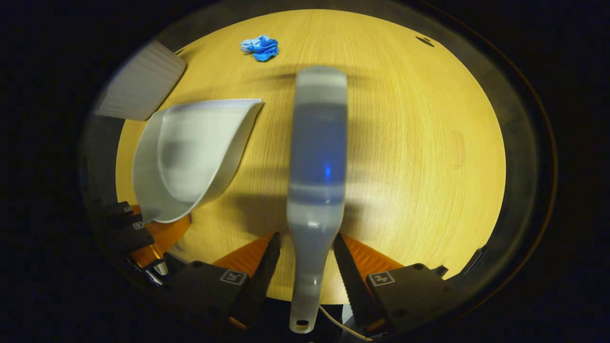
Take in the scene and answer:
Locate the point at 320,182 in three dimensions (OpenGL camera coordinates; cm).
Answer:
(0.8, -0.5, -8.1)

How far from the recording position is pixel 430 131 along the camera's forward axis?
11.8cm

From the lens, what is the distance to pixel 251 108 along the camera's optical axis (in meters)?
0.117

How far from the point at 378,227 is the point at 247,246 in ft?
0.396

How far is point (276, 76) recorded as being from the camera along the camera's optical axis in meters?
0.134

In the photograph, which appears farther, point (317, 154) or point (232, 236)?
point (232, 236)

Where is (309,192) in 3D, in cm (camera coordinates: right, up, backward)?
(0.2, -1.1, -8.2)

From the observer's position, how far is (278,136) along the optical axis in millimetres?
136

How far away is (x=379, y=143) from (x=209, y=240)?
23.1 cm

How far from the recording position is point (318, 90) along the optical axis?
0.077 meters

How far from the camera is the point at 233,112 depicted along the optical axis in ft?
0.451

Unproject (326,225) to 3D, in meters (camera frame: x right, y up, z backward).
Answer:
(0.012, -0.032, -0.082)

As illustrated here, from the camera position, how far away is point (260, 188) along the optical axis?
0.458ft

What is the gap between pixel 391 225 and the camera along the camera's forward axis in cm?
12.6

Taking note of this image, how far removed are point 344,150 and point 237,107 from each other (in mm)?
128

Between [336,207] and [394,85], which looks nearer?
[336,207]

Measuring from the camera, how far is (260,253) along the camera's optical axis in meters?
0.096

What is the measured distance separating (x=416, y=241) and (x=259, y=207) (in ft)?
0.581

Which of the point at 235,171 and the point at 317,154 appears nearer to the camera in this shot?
the point at 317,154

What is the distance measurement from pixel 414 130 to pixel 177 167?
285 millimetres

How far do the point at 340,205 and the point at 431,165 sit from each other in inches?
4.80
